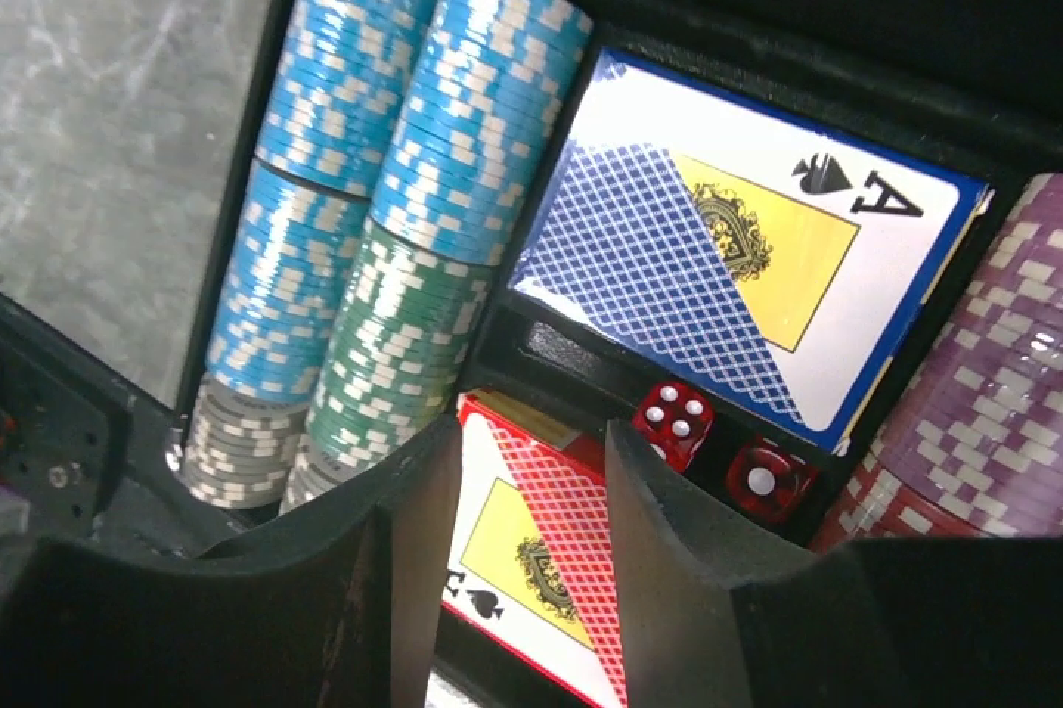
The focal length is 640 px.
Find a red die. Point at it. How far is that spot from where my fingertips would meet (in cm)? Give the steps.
Where the fingertips would meet: at (530, 431), depth ~ 14.9 cm
Red die: at (671, 421), depth ~ 16.7 cm
Ahead = object depth - fingertip depth = 16.7 - 14.9 = 1.8 cm
Right of the fingertips ~ 3.6 cm
Down from the fingertips ~ 0.0 cm
Distance = sqrt(ahead**2 + right**2 + down**2) = sqrt(1.8**2 + 3.6**2 + 0.0**2) = 4.0 cm
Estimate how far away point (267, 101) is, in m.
0.192
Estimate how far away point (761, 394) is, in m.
0.151
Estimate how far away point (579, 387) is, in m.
0.187
